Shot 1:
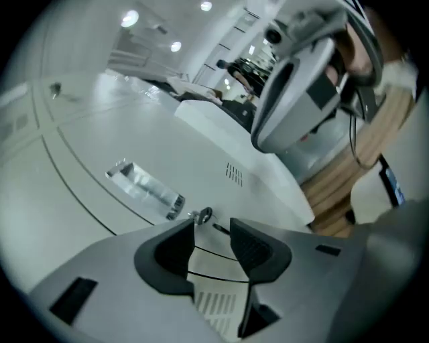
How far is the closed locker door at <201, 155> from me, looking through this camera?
9.7 inches

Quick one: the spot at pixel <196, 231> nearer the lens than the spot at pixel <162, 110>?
yes

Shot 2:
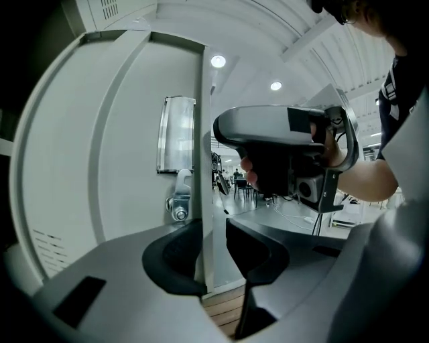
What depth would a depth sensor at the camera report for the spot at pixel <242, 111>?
2.7 inches

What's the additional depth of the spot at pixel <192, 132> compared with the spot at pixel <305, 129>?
2.4 inches

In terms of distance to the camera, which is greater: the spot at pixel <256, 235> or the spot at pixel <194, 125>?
the spot at pixel <194, 125>

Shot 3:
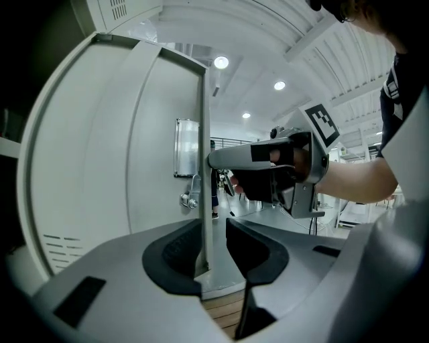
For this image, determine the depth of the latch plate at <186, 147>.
5.9 inches

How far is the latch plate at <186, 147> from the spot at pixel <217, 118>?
275.4 inches

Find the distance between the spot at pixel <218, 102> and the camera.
193.5 inches

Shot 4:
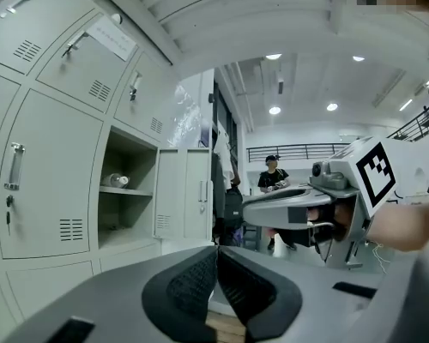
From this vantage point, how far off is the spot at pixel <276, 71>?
139.6 inches

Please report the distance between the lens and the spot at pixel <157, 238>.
21.1 inches

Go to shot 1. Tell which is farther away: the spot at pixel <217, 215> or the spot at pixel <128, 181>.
the spot at pixel <217, 215>

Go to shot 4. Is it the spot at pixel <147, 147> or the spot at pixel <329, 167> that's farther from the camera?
the spot at pixel <147, 147>

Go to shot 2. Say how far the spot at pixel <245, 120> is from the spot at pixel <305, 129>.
1.8 inches

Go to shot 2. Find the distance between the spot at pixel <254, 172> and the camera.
4.8 inches

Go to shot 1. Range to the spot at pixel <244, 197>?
9.8 inches

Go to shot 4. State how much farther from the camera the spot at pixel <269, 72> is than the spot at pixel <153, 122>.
124.2 inches

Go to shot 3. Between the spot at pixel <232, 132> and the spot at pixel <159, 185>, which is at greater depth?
the spot at pixel <232, 132>

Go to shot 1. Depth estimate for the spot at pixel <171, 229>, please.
3.1 inches

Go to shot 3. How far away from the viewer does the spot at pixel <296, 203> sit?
4.5 inches

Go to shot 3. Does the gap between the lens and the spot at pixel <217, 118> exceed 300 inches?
no

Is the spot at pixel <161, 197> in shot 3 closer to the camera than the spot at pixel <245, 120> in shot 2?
no

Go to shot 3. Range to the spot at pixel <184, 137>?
5.9 inches

